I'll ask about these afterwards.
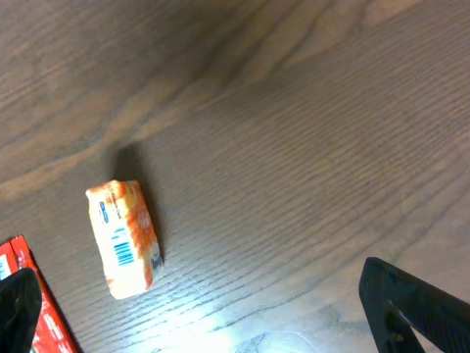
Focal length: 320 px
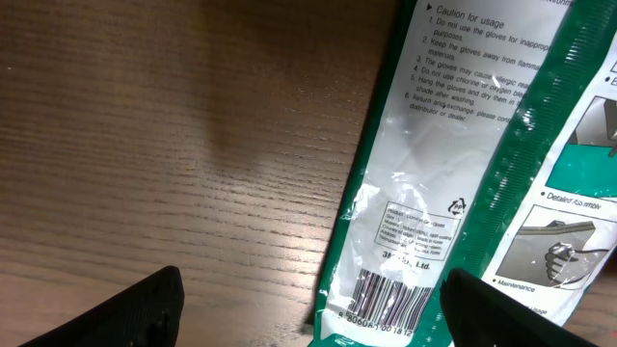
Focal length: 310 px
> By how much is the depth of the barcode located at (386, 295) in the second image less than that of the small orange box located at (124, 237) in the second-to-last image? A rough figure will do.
5 cm
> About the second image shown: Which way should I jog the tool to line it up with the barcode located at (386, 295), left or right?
right
